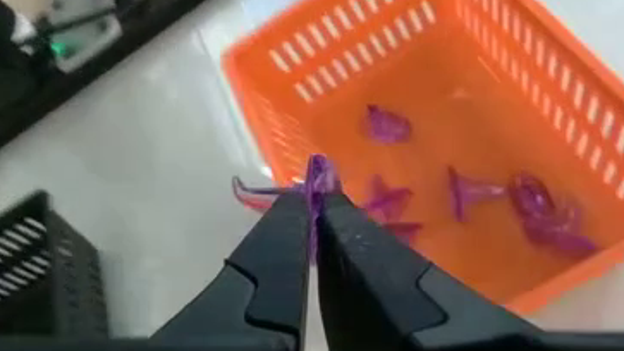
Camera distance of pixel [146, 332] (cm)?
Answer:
27.9 cm.
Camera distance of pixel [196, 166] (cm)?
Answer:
30.8 cm.
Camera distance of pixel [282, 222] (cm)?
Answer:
9.0 cm.
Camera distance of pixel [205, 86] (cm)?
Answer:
32.9 cm.
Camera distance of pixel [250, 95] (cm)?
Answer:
23.9 cm.
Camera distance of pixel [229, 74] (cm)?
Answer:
24.1 cm.
